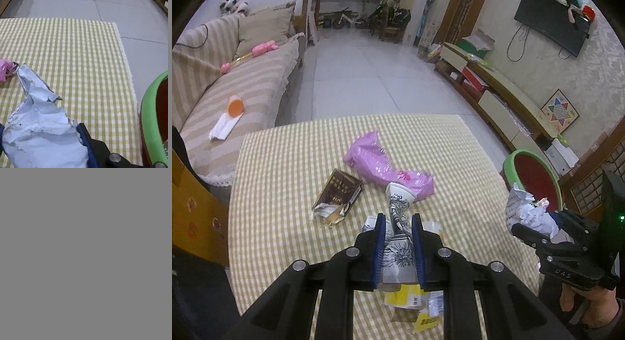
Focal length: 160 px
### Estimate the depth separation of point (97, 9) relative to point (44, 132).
~1241 millimetres.

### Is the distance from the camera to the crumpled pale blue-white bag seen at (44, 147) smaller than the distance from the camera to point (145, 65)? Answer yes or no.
Yes.

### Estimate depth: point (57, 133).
~90 millimetres.

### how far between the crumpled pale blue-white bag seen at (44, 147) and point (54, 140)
~8 millimetres.

